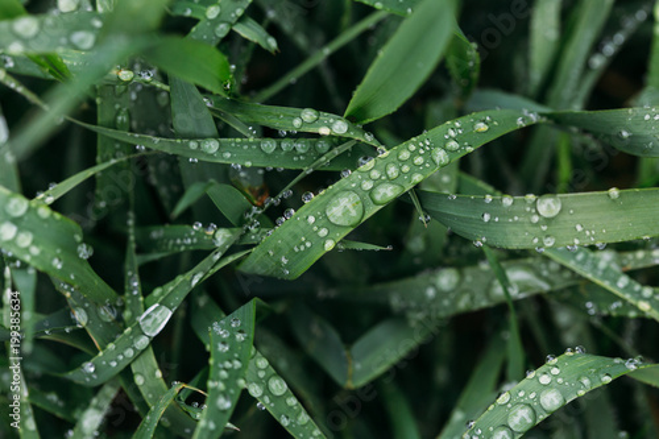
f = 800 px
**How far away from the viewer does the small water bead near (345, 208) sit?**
Roughly 10.4cm

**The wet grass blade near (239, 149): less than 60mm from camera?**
No

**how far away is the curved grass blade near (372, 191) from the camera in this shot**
Roughly 10.5cm

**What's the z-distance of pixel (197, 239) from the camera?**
Roughly 11.6cm

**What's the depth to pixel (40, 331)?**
Roughly 11.1cm

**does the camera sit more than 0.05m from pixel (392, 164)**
Yes

